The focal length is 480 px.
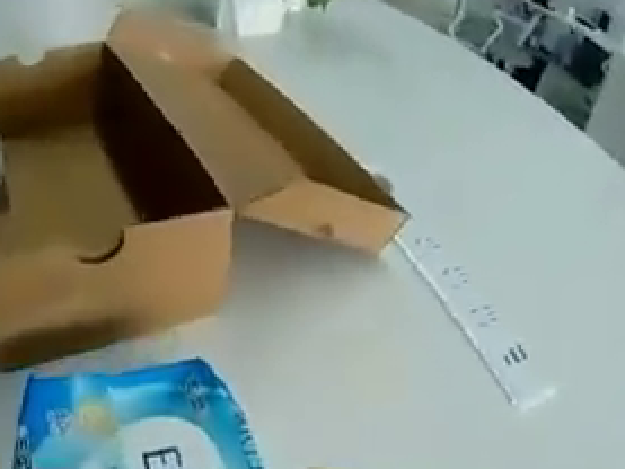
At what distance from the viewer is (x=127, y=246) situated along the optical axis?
228mm

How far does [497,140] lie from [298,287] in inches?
17.25

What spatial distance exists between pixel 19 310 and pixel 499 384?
320mm

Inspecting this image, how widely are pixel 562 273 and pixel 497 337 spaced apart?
0.15 metres

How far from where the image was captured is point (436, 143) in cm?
57.6

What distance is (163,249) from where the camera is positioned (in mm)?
244

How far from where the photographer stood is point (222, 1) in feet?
2.33

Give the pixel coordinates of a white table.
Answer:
(585, 458)

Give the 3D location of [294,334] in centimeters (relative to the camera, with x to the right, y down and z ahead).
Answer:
(-1.1, 6.6, 31.3)

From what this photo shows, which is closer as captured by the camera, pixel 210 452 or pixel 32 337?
pixel 210 452

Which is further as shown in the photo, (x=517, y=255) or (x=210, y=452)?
(x=517, y=255)

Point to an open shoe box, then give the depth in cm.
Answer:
[111,199], 36.9 cm

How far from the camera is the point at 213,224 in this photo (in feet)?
0.84

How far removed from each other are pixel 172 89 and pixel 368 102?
0.29 m

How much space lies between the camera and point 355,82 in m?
0.67

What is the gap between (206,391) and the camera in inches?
8.92

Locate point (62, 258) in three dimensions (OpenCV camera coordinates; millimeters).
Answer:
(-120, 11, 207)

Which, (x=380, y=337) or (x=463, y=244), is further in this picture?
(x=463, y=244)

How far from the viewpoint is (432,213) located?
1.502 ft
